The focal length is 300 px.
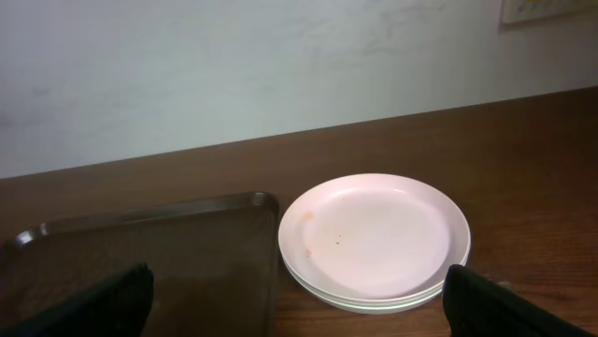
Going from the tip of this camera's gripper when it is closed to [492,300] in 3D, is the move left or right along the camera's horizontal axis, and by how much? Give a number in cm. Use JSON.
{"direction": "right", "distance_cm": 4.7}

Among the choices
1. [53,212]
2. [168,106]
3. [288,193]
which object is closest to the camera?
[288,193]

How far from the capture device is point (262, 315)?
0.275 metres

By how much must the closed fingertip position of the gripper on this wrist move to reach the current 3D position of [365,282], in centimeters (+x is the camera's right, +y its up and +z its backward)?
(6.4, -7.0, -18.3)

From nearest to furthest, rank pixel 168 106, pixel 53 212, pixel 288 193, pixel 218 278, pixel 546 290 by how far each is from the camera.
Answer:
pixel 546 290
pixel 218 278
pixel 288 193
pixel 53 212
pixel 168 106

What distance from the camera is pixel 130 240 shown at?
40.8 centimetres

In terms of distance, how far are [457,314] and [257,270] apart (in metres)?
0.261

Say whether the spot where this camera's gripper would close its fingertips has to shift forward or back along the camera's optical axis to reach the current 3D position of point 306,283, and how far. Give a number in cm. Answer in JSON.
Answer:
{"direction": "forward", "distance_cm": 17.5}

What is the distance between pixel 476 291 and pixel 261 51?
21.36 inches

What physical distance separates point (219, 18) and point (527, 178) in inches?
20.64

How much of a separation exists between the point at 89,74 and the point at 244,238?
0.475 m

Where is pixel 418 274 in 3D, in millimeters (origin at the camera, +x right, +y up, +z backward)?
(111, -97, -274)

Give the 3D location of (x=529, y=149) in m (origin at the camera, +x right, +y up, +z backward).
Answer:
(0.330, 0.026, -0.426)

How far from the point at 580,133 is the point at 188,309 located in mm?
572

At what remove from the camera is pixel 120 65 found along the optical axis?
1.865 feet

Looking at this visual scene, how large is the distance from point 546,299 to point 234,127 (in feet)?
1.774

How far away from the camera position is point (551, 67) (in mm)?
550

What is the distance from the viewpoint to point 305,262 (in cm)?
30.4

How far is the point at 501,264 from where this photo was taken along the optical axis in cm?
27.6

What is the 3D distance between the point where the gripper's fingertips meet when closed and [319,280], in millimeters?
203

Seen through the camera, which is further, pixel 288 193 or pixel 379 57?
pixel 379 57

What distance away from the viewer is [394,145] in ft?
1.663

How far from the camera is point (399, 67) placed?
559 millimetres

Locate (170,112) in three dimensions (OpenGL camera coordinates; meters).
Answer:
(-0.255, 0.111, -0.613)

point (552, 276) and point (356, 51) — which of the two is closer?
point (552, 276)

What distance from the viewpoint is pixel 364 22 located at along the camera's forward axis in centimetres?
52.2

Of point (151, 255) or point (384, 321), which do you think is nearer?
point (384, 321)
